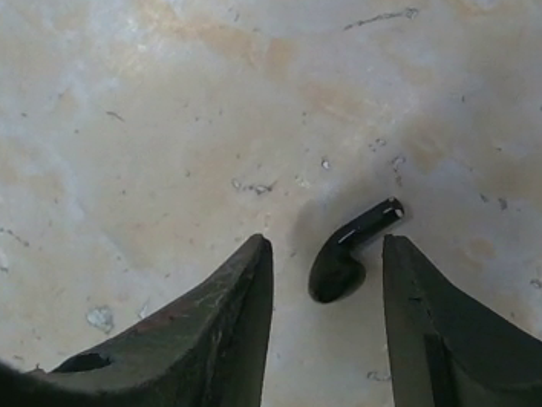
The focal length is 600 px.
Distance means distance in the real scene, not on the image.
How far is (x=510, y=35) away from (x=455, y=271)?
6.1 centimetres

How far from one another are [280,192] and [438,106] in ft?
0.157

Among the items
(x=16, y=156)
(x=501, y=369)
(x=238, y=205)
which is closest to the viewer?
(x=501, y=369)

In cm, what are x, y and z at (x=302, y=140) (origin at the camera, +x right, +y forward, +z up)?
(0.9, 16.0, 1.7)

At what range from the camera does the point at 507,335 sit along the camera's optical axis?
8.2 cm

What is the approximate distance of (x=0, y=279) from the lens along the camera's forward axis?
0.655ft

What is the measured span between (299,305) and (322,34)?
7.4cm

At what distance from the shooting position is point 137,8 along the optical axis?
6.64 inches

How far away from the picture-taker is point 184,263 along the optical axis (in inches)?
6.99

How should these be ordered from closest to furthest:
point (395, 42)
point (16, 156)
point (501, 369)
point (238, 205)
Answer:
point (501, 369) → point (395, 42) → point (238, 205) → point (16, 156)

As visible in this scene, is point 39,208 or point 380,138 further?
point 39,208

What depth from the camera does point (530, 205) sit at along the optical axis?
0.143 m

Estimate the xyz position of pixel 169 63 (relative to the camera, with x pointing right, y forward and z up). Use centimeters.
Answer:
(-2.8, 16.8, 3.9)

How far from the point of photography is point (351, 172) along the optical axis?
0.514 feet

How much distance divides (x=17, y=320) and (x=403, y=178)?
0.130 metres

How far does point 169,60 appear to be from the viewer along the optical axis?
16.8cm

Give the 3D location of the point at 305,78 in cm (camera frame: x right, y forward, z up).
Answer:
(0.9, 15.6, 3.3)

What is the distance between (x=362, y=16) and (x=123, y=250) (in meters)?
0.096

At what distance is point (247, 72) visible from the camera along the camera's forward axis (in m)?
0.161

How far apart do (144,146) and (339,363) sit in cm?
8.2

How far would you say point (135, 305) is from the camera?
0.185m

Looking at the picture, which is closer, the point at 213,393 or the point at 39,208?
the point at 213,393
